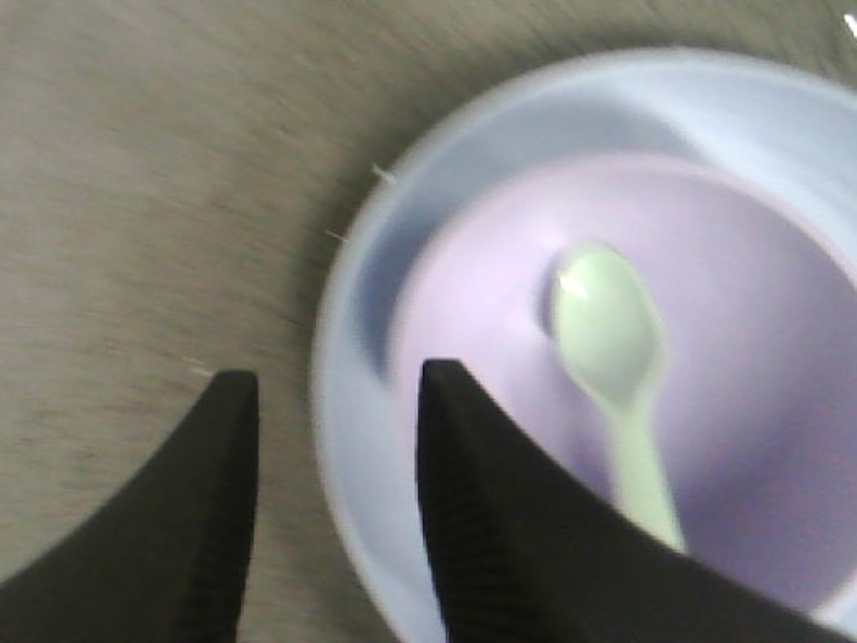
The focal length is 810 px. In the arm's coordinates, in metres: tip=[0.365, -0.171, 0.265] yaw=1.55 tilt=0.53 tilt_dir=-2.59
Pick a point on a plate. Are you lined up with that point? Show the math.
Plate: at (762, 122)
Going straight down, the gripper lands at: (475, 330)
Gap right in the picture ≈ 0.091 m
Gap up in the picture ≈ 0.070 m
Picture right, in the arm's axes = (cos(yaw), sin(yaw)) = (cos(1.55), sin(1.55)) = (0.021, 1.000)
Picture up, in the arm's axes = (-sin(yaw), cos(yaw)) = (-1.000, 0.021)
Move = gap right × picture right + gap up × picture up = 0.091 × (0.021, 1.000) + 0.070 × (-1.000, 0.021) = (-0.068, 0.092) m
Goal = tip + move = (0.365, -0.171) + (-0.068, 0.092) = (0.297, -0.079) m
Distance to move = √((-0.068)² + 0.092²) = 0.114 m
Lined up (within 0.02 m)? 0.114 ≥ 0.02, so no
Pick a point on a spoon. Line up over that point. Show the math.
Spoon: at (605, 322)
Going straight down, the gripper lands at: (475, 330)
Gap right in the picture ≈ 0.043 m
Gap up in the picture ≈ 0.004 m
Picture right, in the arm's axes = (cos(yaw), sin(yaw)) = (cos(1.55), sin(1.55)) = (0.021, 1.000)
Picture up, in the arm's axes = (-sin(yaw), cos(yaw)) = (-1.000, 0.021)
Move = gap right × picture right + gap up × picture up = 0.043 × (0.021, 1.000) + 0.004 × (-1.000, 0.021) = (-0.003, 0.043) m
Goal = tip + move = (0.365, -0.171) + (-0.003, 0.043) = (0.362, -0.128) m
Distance to move = √((-0.003)² + 0.043²) = 0.043 m
Lined up before moving (within 0.02 m)? 0.043 ≥ 0.02, so no
